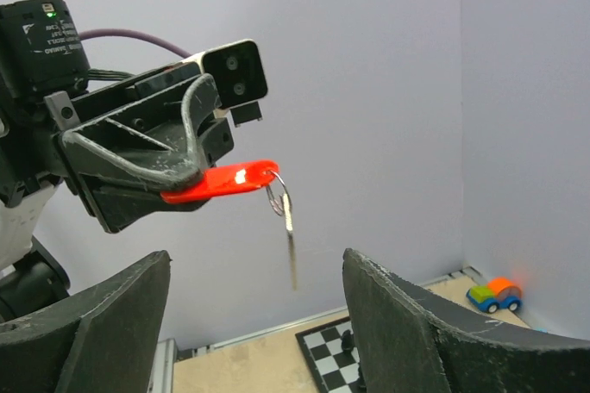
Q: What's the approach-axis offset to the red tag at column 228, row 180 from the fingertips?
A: 2.2 cm.
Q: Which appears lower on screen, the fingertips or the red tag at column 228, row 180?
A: The fingertips.
